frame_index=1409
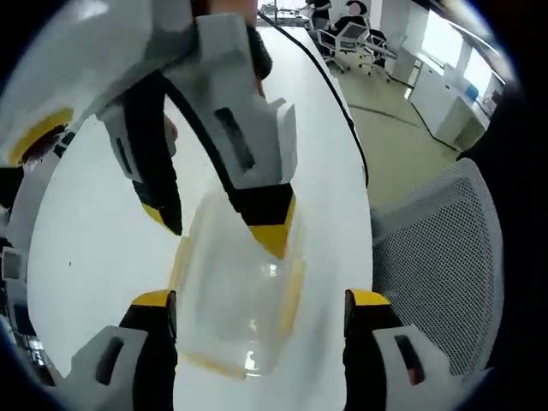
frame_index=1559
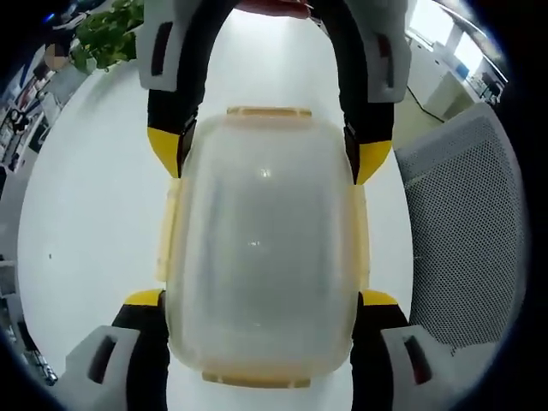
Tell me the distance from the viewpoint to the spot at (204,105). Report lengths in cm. 21.5 cm
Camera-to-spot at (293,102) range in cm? 21.6 cm
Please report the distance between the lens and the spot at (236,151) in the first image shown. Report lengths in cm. 6.3 cm
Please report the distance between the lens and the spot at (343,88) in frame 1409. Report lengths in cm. 173.4 cm
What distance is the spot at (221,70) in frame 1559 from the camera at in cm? 24.5 cm
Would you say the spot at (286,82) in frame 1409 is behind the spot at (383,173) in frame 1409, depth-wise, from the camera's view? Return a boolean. false
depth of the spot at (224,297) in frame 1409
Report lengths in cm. 20.0 cm
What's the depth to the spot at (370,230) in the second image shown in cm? 16.6 cm
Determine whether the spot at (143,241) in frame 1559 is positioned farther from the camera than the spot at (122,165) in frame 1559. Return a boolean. false
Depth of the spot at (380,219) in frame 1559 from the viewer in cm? 16.9 cm
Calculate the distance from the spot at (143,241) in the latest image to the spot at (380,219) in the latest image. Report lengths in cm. 25.6 cm
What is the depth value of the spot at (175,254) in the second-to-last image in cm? 22.4 cm
